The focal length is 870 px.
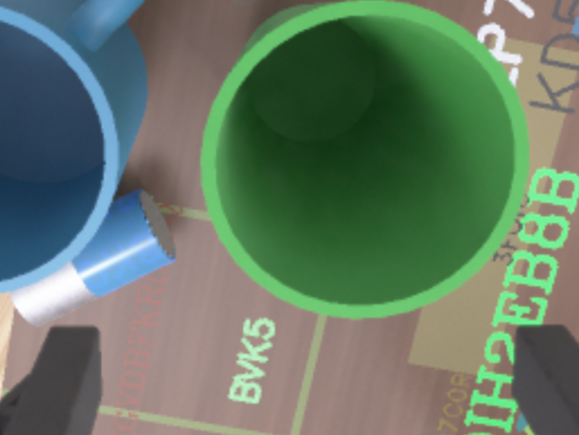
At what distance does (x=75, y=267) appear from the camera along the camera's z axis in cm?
27.1

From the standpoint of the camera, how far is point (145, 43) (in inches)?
10.82

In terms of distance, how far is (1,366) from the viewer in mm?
308

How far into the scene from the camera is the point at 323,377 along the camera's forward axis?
0.32 metres

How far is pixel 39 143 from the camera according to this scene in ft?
0.91

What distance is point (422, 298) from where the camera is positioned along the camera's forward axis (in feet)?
0.63

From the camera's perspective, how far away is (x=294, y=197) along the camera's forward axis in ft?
0.78

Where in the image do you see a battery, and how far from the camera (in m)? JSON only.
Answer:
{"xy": [104, 260], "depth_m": 0.270}

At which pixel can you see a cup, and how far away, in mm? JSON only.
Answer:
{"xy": [363, 156], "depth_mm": 262}

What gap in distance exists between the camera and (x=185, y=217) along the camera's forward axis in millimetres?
295
